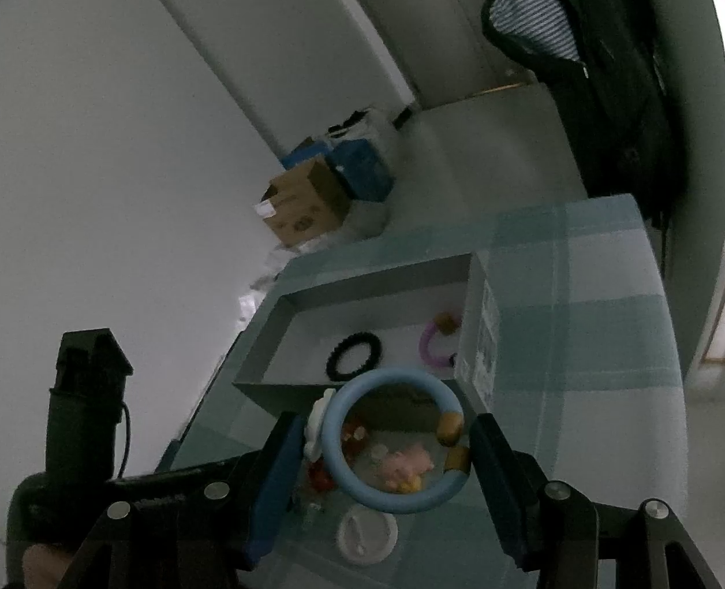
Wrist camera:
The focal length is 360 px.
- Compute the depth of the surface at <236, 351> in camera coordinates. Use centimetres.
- 41.0 centimetres
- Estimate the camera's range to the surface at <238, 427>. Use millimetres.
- 313 millimetres
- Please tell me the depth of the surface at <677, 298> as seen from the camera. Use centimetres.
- 41.2 centimetres
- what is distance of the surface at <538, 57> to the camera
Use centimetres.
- 32.7 centimetres
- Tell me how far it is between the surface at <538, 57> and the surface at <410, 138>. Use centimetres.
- 176.2 centimetres
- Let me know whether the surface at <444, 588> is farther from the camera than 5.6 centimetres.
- Yes
